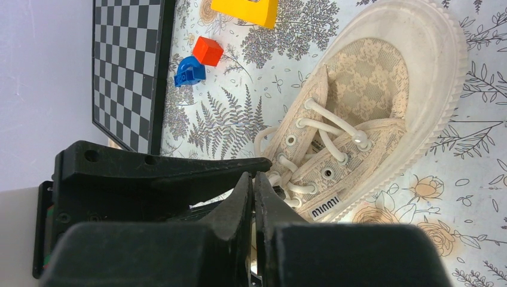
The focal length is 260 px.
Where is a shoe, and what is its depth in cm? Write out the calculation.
Position in the image: (370, 112)
Opposite edges: (316, 66), (423, 153)
Apparent size = sqrt((423 - 316)^2 + (153 - 66)^2) = 138 px
True size: about 9.9 cm
Depth = focal length * true size / apparent size = 260 * 9.9 / 138 = 18.7 cm
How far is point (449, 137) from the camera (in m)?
0.184
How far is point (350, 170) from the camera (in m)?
0.179
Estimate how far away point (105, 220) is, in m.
0.143
